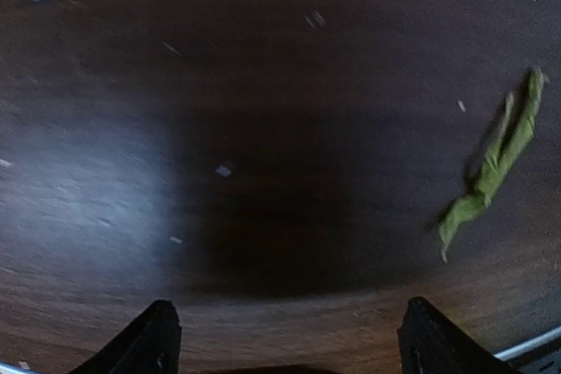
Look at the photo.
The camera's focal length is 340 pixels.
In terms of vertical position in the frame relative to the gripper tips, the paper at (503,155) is further up.
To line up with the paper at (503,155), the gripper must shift right.
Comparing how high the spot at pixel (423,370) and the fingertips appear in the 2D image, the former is lower.
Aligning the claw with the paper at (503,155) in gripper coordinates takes 89 millimetres right and 32 millimetres up.
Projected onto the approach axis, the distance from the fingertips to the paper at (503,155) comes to 46 millimetres.
